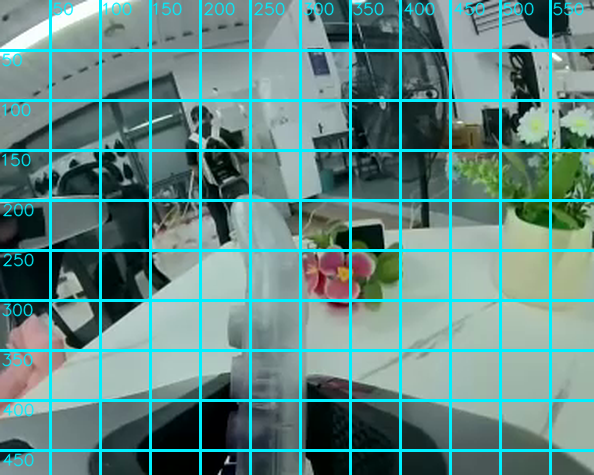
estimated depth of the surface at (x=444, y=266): 0.291 meters
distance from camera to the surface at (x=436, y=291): 0.254 meters
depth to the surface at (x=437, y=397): 0.149 meters
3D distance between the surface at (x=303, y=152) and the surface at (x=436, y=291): 3.104 meters
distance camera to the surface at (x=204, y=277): 0.439 meters
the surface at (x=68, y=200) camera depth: 0.117 meters
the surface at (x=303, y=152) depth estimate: 3.126 meters
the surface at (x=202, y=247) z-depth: 2.993 meters
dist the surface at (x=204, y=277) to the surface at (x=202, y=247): 2.761 meters
